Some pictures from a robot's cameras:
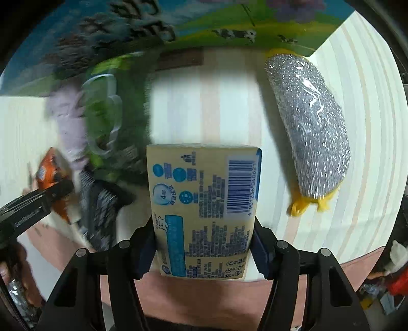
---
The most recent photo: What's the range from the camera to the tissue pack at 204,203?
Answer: 8.2 centimeters.
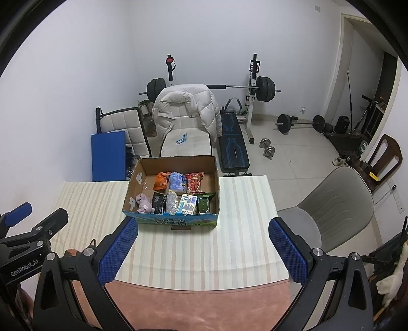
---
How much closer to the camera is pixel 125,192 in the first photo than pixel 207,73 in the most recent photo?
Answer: 158.3 centimeters.
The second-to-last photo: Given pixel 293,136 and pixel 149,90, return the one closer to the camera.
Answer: Pixel 293,136.
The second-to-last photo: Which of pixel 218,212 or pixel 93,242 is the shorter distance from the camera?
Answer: Pixel 218,212.
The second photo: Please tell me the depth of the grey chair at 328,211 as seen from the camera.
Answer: 65.8 centimeters.
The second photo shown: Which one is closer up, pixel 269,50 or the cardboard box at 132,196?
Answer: The cardboard box at 132,196.
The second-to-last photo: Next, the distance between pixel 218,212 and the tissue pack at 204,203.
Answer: 0.9 centimeters.
